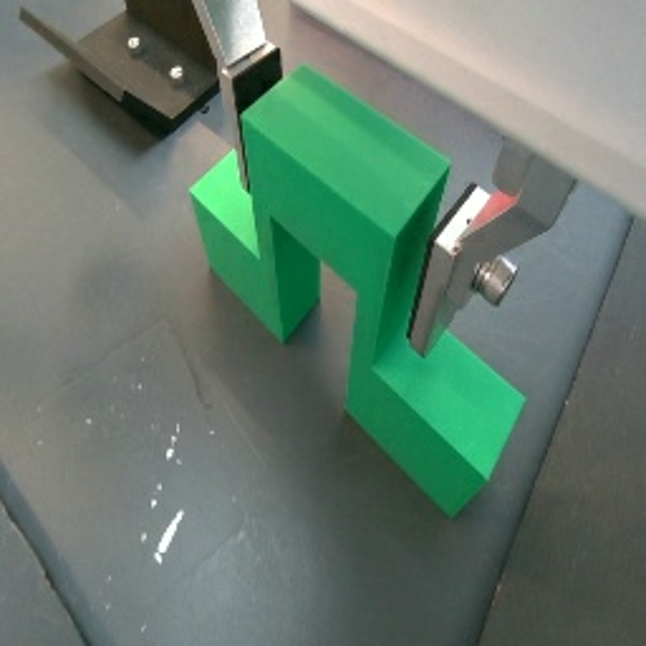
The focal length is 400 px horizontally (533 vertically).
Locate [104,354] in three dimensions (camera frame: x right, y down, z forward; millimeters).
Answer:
(-110, 12, 205)

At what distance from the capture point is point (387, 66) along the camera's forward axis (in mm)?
308

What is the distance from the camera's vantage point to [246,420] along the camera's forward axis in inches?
7.47

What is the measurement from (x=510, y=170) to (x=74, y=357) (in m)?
0.210

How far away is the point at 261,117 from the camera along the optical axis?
0.126 m

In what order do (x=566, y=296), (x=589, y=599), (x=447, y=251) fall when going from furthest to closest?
(x=566, y=296)
(x=589, y=599)
(x=447, y=251)

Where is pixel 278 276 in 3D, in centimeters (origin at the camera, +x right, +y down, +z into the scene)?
(-1.6, -1.5, 17.2)

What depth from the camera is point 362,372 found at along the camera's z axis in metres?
0.160

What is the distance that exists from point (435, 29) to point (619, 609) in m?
0.142

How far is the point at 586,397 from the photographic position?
177 millimetres

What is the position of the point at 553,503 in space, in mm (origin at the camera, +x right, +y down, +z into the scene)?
(96, 55, 158)

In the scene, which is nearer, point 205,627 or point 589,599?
point 589,599

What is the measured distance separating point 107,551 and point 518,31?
19.2 cm

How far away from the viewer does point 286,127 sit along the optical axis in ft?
0.406

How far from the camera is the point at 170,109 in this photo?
277 millimetres

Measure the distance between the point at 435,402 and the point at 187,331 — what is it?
0.131 m

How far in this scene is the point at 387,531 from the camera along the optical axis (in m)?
0.169

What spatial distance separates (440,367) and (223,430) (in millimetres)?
102

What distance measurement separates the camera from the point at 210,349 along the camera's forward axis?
0.206 m

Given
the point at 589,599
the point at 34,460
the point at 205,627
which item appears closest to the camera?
the point at 589,599

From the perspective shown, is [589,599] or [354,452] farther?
[354,452]

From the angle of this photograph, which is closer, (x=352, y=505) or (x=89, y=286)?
(x=352, y=505)

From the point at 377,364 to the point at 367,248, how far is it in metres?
0.047
